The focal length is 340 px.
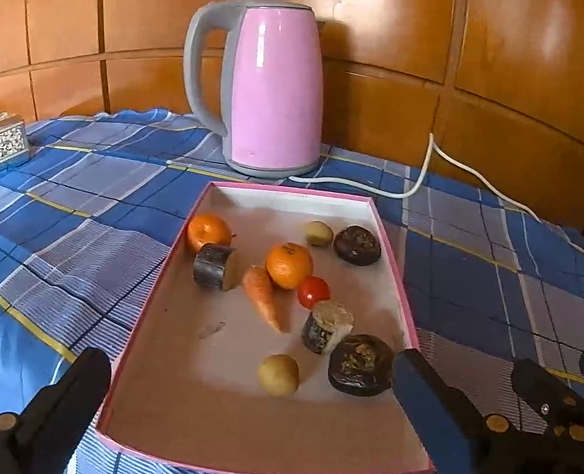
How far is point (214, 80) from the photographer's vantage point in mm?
612

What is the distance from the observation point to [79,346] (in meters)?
0.207

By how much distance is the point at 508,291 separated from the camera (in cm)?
33.4

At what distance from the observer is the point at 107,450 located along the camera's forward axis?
15.9cm

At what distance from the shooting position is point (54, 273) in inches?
10.40

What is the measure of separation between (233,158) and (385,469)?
0.414 m

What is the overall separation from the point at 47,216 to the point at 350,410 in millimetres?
404

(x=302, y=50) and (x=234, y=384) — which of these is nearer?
(x=234, y=384)

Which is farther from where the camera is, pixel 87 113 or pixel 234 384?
pixel 87 113

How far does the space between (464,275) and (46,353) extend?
0.409m

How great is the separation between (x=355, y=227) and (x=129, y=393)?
25.0 centimetres

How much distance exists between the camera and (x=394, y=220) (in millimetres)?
409

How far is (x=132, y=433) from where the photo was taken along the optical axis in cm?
16.1

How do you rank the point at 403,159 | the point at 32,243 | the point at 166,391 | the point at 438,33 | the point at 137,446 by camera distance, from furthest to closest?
1. the point at 403,159
2. the point at 438,33
3. the point at 32,243
4. the point at 166,391
5. the point at 137,446

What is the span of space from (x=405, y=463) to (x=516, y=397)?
12.8cm

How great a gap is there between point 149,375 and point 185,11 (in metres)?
0.670

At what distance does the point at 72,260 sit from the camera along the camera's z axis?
286 millimetres

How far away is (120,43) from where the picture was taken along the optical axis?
62.3cm

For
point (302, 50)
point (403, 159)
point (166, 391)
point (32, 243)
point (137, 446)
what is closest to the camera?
point (137, 446)

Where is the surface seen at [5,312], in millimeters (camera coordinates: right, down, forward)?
(-254, 66, 215)

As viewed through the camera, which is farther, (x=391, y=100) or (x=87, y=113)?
(x=87, y=113)

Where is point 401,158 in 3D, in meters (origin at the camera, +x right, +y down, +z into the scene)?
(0.203, -0.144, 0.586)

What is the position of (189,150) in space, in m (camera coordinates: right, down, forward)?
(-0.167, -0.145, 0.530)
